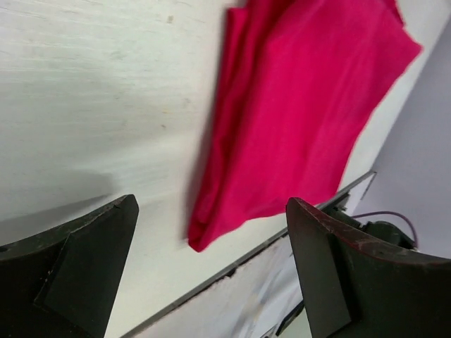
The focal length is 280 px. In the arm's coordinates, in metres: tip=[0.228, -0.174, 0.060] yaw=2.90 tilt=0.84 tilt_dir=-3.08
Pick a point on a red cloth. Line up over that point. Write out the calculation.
Red cloth: at (309, 67)
Where the gripper would land: (160, 168)
Offset right in the image: about 0.119 m
Offset up in the image: about 0.042 m
Image right, in the arm's axes = (cos(yaw), sin(yaw)) = (cos(2.90), sin(2.90)) = (-0.971, 0.239)
Image up, in the arm's axes = (-sin(yaw), cos(yaw)) = (-0.239, -0.971)
Move = offset right * image right + offset up * image up = 0.119 * (-0.971, 0.239) + 0.042 * (-0.239, -0.971) = (-0.126, -0.012) m
Goal = tip + move = (0.228, -0.174) + (-0.126, -0.012) = (0.102, -0.186) m
Distance to move = sqrt((-0.126)^2 + (-0.012)^2) = 0.127 m
Lined up already (within 0.02 m)? 0.127 >= 0.02, so no
